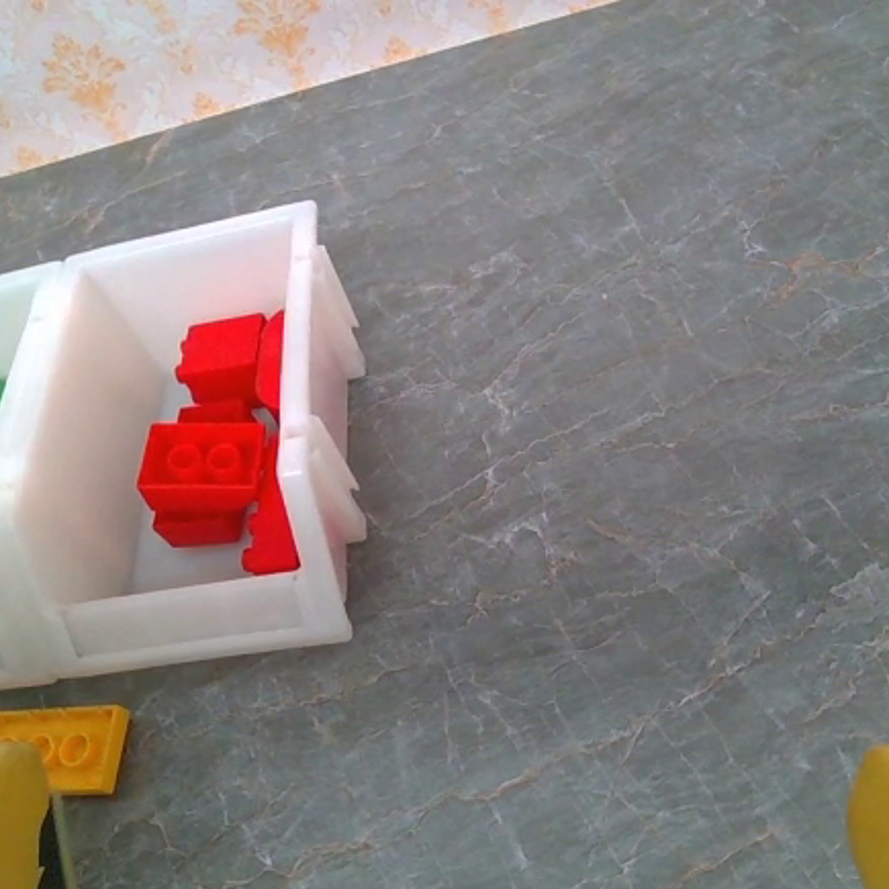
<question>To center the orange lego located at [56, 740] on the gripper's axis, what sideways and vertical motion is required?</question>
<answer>15.3 cm left, then 15.3 cm down</answer>
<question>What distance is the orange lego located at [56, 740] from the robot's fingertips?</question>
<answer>27.2 cm</answer>
